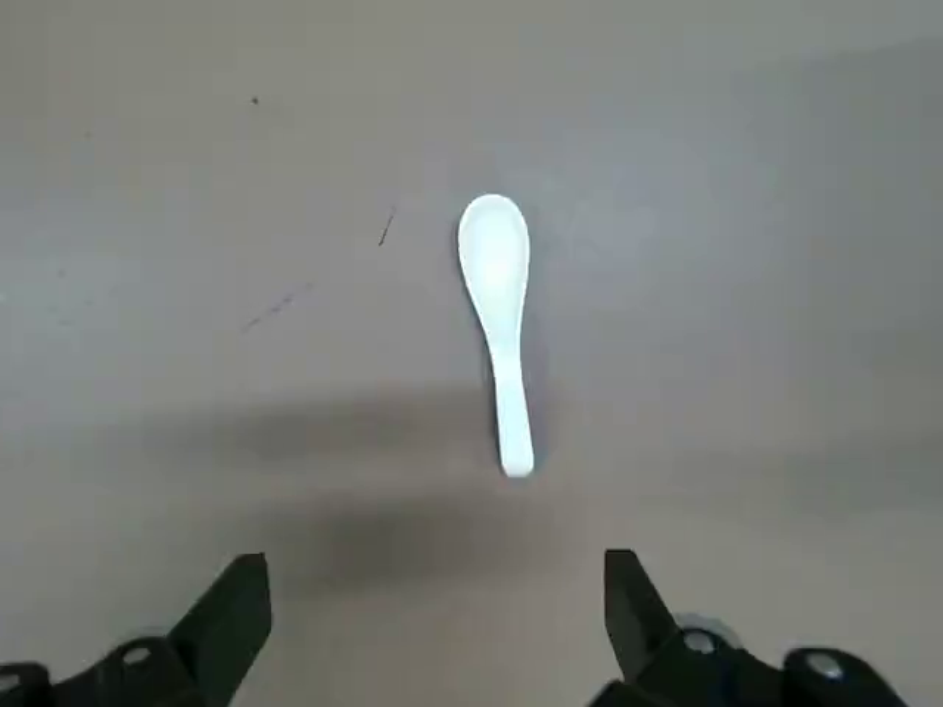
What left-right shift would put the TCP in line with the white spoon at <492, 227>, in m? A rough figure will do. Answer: 0.02m to the right.
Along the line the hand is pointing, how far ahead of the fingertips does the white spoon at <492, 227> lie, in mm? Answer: Approx. 150mm.
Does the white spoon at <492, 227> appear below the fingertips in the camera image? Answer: No.
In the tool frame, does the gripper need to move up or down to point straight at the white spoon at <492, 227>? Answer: Up.
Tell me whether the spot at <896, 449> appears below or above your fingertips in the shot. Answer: Above.
